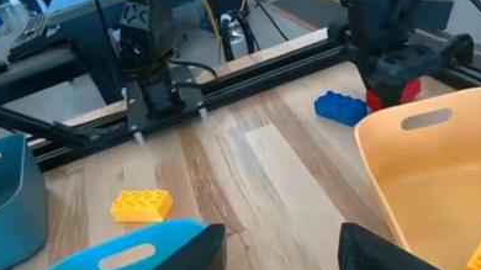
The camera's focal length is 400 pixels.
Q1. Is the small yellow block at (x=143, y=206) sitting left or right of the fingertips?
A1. left

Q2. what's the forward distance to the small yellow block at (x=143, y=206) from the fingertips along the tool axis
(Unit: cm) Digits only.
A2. 31.1

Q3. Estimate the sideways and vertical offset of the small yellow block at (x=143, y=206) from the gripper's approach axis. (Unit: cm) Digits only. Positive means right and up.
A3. -12.7, -13.4

